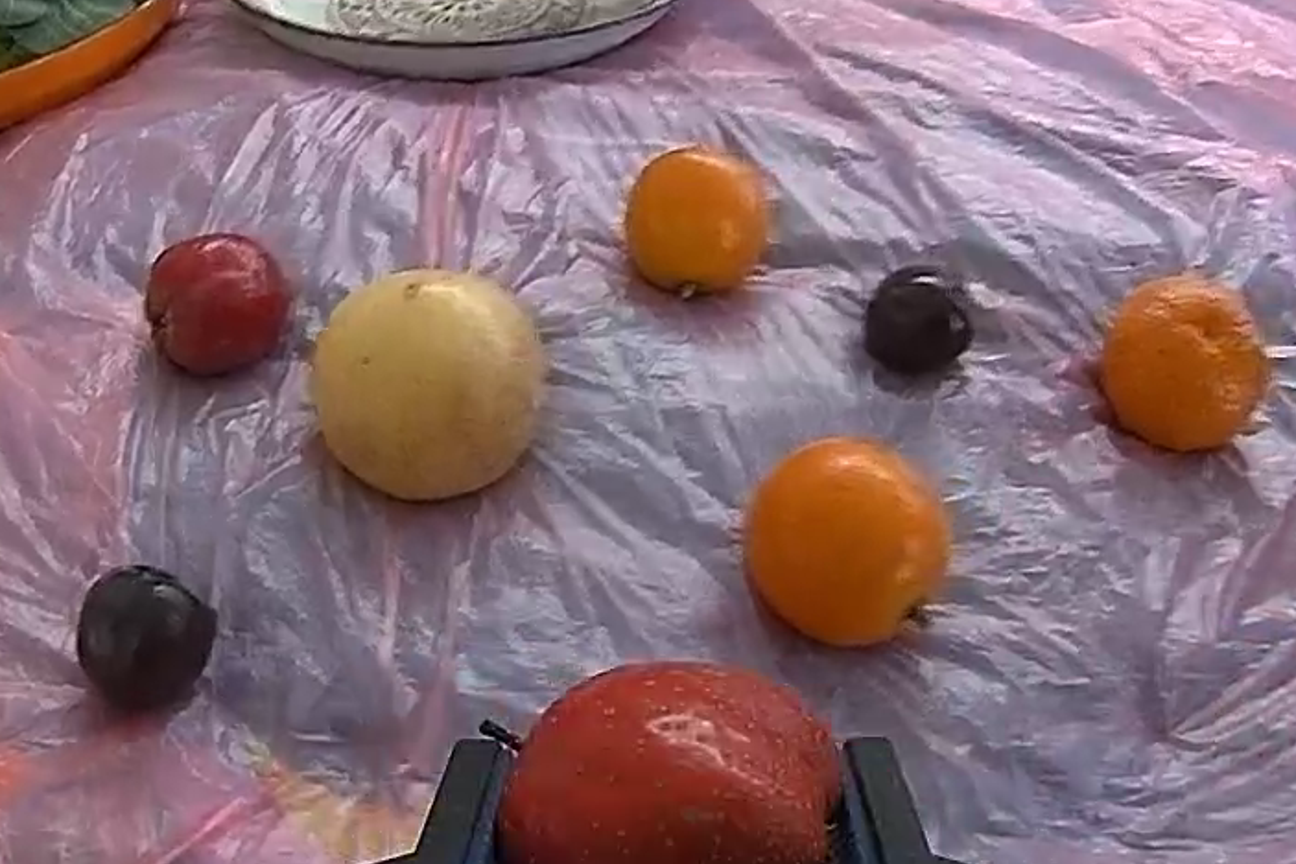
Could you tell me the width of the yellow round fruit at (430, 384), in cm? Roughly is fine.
About 5 centimetres
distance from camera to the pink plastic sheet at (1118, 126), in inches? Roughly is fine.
About 14 inches
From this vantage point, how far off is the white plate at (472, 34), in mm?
About 368 millimetres
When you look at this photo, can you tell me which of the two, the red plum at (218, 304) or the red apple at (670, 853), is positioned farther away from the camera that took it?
The red plum
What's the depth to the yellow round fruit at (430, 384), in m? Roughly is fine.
About 0.23 metres
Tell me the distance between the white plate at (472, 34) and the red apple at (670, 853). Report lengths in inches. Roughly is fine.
About 13 inches
